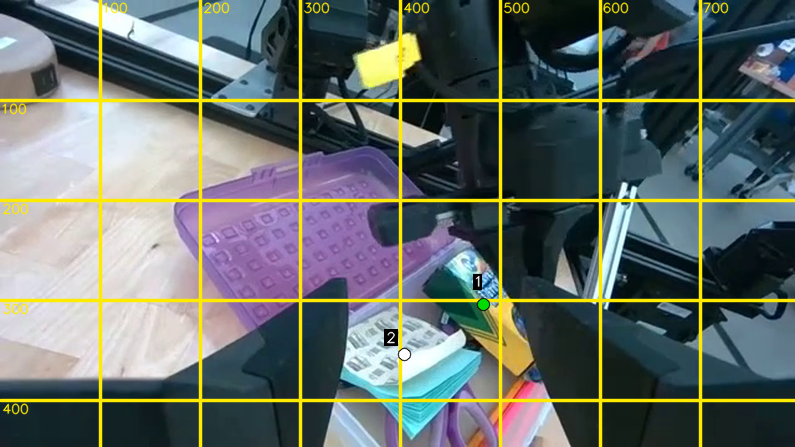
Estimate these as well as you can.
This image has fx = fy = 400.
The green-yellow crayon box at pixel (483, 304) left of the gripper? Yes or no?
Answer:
No.
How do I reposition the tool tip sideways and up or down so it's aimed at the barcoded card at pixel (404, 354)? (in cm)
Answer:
Needs 0.8 centimetres to the left and 10.8 centimetres down to point at the barcoded card at pixel (404, 354).
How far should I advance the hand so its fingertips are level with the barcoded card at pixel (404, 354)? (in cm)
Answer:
Looks like 11.6 centimetres.
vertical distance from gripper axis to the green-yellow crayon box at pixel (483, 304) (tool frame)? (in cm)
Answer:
Shift 10.4 centimetres down to line up.
